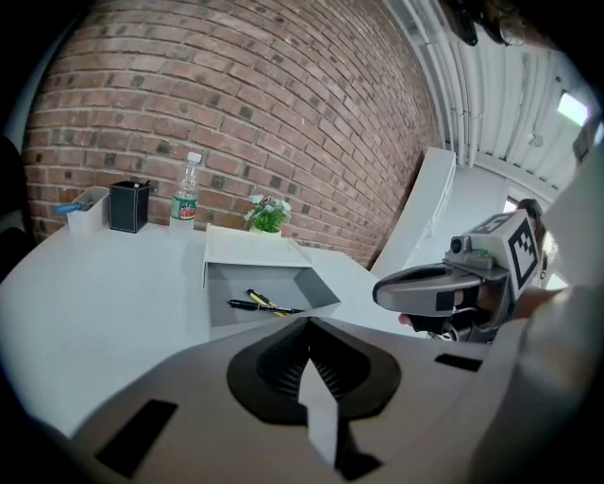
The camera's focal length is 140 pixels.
the small potted plant located at (x=267, y=214) distance from viewpoint:
42.1 centimetres.
the box located at (x=223, y=294) distance to camera:
23.0 centimetres.
estimated depth of the pens located at (x=259, y=306):
23.1 centimetres.
the spot at (x=281, y=159) depth value:
46.8 centimetres.
